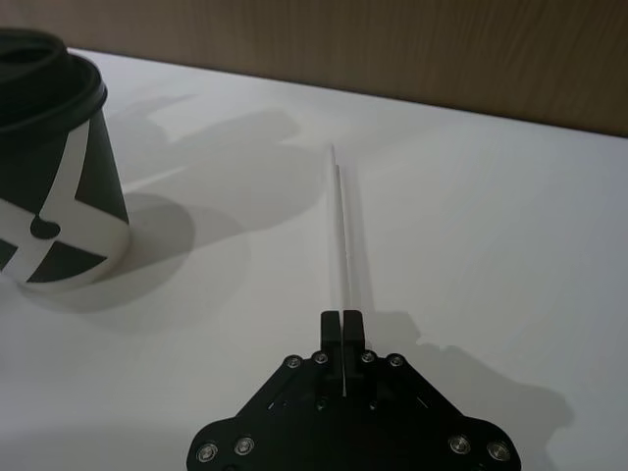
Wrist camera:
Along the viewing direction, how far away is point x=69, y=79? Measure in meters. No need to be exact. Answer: 0.15 m
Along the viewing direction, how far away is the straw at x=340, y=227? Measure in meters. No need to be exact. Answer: 0.24 m
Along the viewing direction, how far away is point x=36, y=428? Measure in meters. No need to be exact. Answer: 0.15 m
